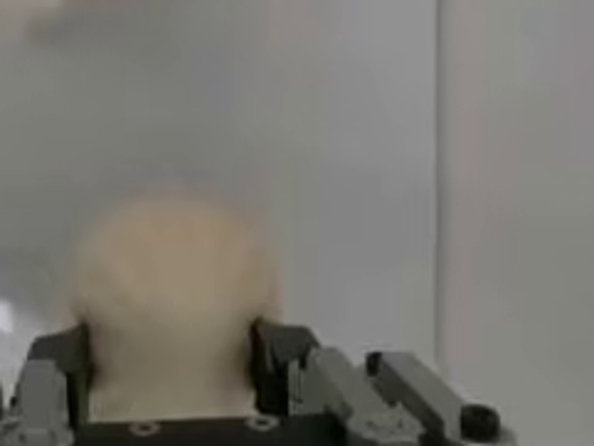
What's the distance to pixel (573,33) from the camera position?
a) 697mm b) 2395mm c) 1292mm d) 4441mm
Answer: a)
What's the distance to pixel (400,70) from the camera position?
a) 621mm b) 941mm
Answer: a)
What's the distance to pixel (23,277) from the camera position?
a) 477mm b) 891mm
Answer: a)
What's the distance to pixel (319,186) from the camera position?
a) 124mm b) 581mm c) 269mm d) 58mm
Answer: b)
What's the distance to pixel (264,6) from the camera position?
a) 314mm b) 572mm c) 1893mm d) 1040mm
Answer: b)
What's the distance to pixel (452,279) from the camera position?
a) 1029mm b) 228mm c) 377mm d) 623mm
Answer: d)
